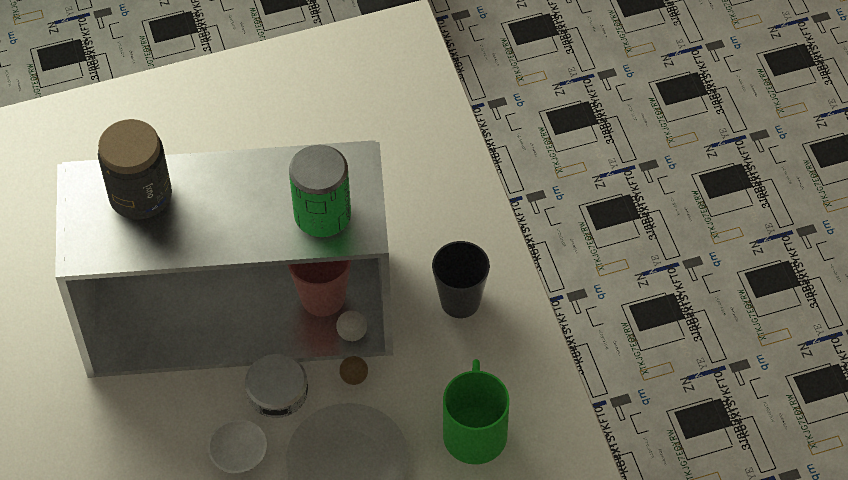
Going straight from the ball located at [351, 325] to the can located at [276, 385] covers 0.13 m.
Measured point to point, the spot at [311, 220] and the jar located at [134, 169] are 0.23 m apart.
The camera sees the ball located at [351, 325] at a depth of 2.77 m.
The bowl located at [237, 446] has a depth from the camera of 2.73 m.
Measured in 3D, the distance from the spot at [102, 155] to the bowl located at [237, 446] is 0.47 m.
The distance of the spot at [361, 167] from the spot at [124, 374] is about 0.46 m.
The estimated depth of the can located at [276, 385] from the camera is 2.74 m.
